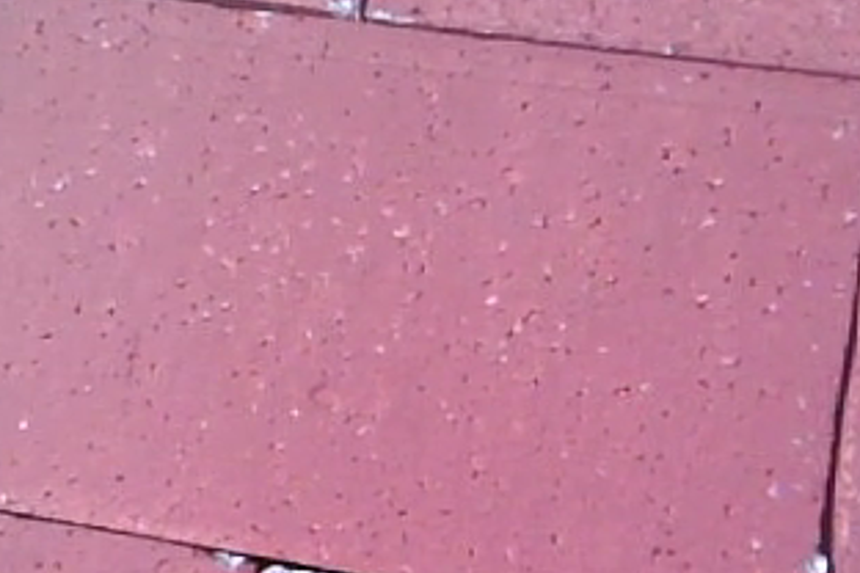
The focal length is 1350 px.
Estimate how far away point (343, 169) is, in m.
0.295
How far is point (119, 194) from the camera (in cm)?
30.2
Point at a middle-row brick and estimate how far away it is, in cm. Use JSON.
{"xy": [326, 307], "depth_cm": 29.1}
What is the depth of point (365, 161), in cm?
29.4
